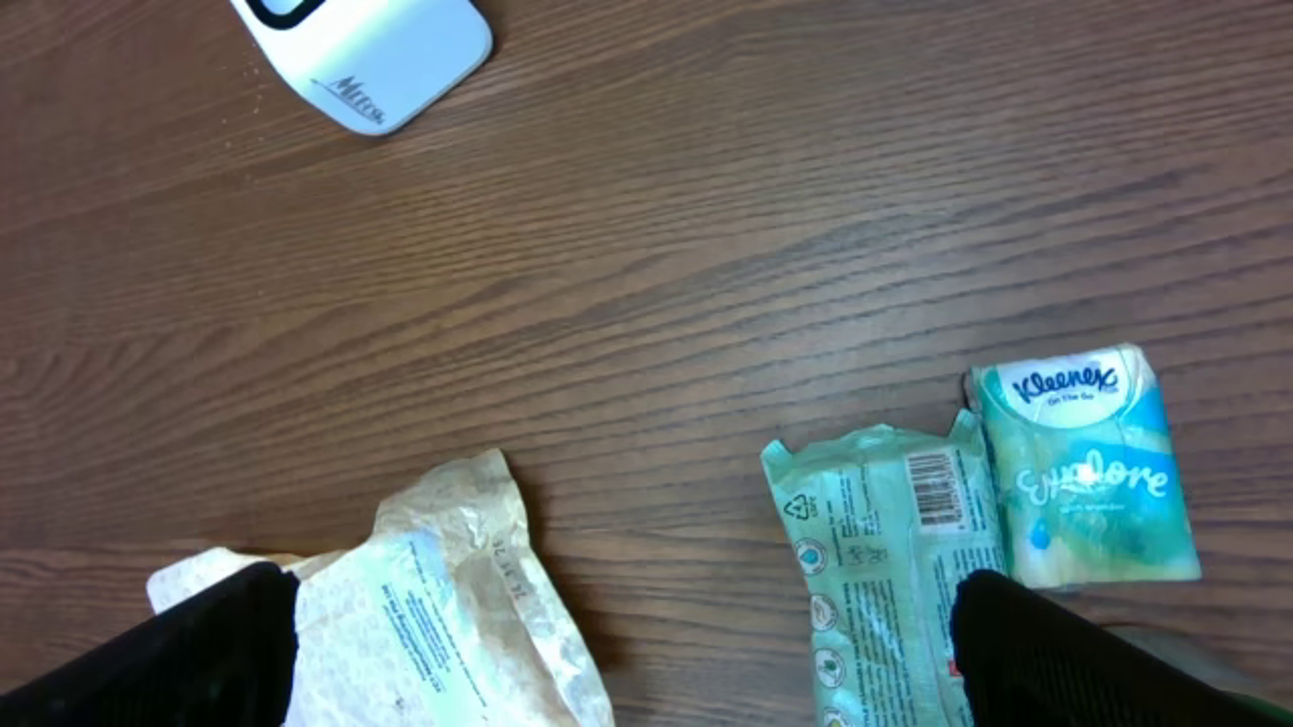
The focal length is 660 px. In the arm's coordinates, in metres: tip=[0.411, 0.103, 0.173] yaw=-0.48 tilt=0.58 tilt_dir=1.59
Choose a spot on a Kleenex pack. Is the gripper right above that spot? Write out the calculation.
Kleenex pack: at (1071, 406)
Going straight down, the gripper lands at: (768, 484)
Offset right in the image ≈ 0.098 m
Offset up in the image ≈ 0.030 m
Image right, in the arm's axes = (cos(yaw), sin(yaw)) = (cos(-0.48), sin(-0.48)) = (0.887, -0.462)
Image up, in the arm's axes = (-sin(yaw), cos(yaw)) = (0.462, 0.887)
Move = offset right × image right + offset up × image up = 0.098 × (0.887, -0.462) + 0.030 × (0.462, 0.887) = (0.101, -0.019) m
Goal = tip + move = (0.411, 0.103) + (0.101, -0.019) = (0.512, 0.084) m
Length of the move = √(0.101² + (-0.019)²) = 0.103 m
Lined up (within 0.02 m)? 0.103 ≥ 0.02, so no
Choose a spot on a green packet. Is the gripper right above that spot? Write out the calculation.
Green packet: at (881, 493)
Going straight down, the gripper lands at: (768, 484)
Offset right in the image ≈ 0.040 m
Offset up in the image ≈ -0.002 m
Image right, in the arm's axes = (cos(yaw), sin(yaw)) = (cos(-0.48), sin(-0.48)) = (0.887, -0.462)
Image up, in the arm's axes = (-sin(yaw), cos(yaw)) = (0.462, 0.887)
Move = offset right × image right + offset up × image up = 0.040 × (0.887, -0.462) + (-0.002) × (0.462, 0.887) = (0.035, -0.020) m
Goal = tip + move = (0.411, 0.103) + (0.035, -0.020) = (0.446, 0.083) m
Length of the move = √(0.035² + (-0.020)²) = 0.040 m
Lined up (within 0.02 m)? 0.040 ≥ 0.02, so no
